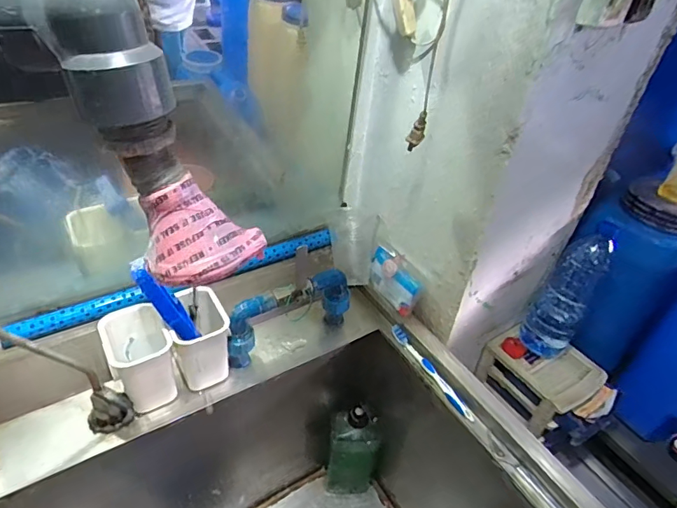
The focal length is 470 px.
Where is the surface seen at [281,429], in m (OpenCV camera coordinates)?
(-0.121, 0.372, 0.994)

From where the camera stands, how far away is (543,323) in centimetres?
85.5

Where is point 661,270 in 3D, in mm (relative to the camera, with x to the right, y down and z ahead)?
(559, 29, 811)

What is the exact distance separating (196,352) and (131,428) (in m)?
0.133

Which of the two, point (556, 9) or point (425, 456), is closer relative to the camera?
point (556, 9)

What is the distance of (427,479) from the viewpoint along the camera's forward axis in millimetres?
961

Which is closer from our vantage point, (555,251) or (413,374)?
(413,374)

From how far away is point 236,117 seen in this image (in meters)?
1.207

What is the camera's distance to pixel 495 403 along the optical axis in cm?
63.9

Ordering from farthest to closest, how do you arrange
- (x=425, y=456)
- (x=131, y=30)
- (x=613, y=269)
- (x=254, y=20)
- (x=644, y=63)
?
(x=254, y=20), (x=425, y=456), (x=613, y=269), (x=644, y=63), (x=131, y=30)

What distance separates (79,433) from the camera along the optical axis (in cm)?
59.5

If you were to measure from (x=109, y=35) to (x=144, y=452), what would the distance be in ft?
3.382

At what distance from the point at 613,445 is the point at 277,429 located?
68.1 cm

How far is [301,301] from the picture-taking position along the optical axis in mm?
670

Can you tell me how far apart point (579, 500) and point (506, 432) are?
0.108m

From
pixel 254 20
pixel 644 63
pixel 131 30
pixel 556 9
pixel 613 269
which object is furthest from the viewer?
pixel 254 20

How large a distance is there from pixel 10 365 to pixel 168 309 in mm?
224

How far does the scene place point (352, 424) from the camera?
83.3 cm

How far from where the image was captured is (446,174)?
0.640 metres

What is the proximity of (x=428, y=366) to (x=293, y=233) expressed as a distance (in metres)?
0.311

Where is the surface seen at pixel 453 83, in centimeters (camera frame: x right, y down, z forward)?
(14.4, -21.3, 58.4)

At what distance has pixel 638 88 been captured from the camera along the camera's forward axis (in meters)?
0.637
